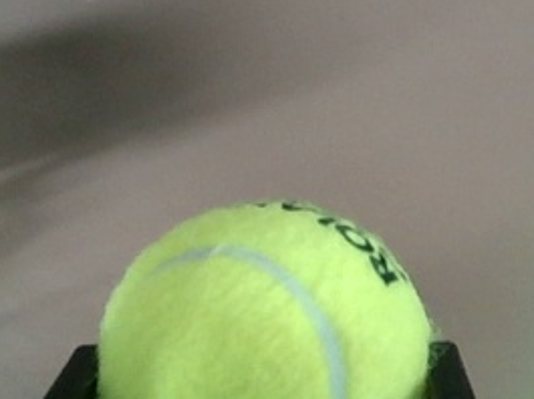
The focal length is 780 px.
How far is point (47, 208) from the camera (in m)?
0.440
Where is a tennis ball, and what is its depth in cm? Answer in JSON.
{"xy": [264, 347], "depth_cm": 12.2}
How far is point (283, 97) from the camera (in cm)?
40.4
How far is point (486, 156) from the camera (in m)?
0.438
